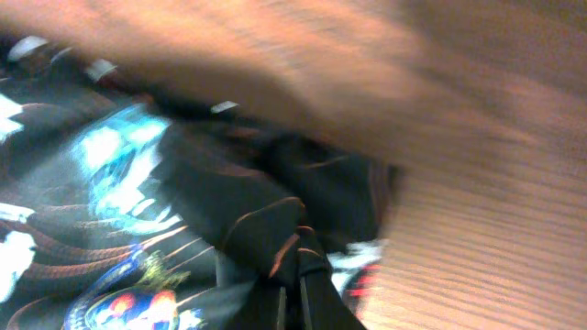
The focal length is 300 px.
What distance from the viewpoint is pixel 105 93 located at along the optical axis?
0.435ft

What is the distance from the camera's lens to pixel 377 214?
0.409 feet

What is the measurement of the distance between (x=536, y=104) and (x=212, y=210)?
0.138 metres

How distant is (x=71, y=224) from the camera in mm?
132

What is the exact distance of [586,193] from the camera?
122 mm

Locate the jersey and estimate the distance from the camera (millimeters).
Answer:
[230, 196], 115 millimeters

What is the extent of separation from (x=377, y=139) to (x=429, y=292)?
71 mm

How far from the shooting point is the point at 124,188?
12.9 centimetres

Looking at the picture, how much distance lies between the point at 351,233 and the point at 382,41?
0.266 ft

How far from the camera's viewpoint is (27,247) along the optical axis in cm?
13.2

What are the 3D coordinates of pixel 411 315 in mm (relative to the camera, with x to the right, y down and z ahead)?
(53, 67, 130)

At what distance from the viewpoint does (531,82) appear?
0.121m

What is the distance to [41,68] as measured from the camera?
0.134 m

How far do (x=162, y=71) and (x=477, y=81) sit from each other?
0.442ft

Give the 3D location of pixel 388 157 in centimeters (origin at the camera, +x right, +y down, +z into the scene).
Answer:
(4.2, -0.3, 12.7)
